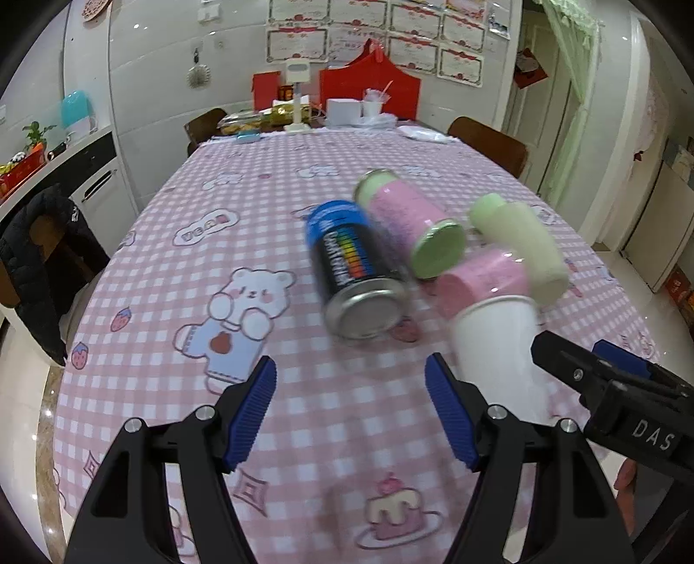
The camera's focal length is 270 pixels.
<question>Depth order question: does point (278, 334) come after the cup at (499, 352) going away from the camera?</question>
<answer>yes</answer>
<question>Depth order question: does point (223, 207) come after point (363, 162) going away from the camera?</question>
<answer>no</answer>
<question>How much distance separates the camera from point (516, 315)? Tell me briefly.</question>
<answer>Around 14.6 centimetres.</answer>
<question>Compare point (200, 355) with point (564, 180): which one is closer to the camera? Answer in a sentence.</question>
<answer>The nearer one is point (200, 355).</answer>
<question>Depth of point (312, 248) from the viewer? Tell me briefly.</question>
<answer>22.0 centimetres, roughly.</answer>
